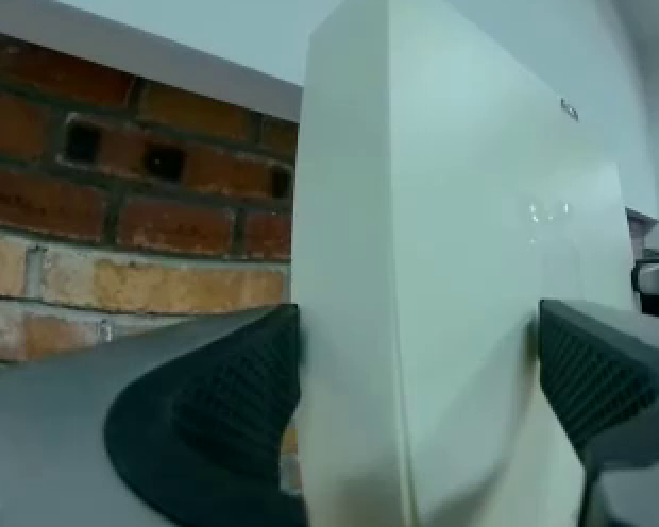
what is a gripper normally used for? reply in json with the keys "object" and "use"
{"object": "gripper", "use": "grasping and holding things"}
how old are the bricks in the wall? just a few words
can't tell from the photo
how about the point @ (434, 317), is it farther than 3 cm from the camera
yes
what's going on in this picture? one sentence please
a gripper with dark textured finger pads is positioned around a pale, glossy box-like panel, with a brick wall behind it on the left.
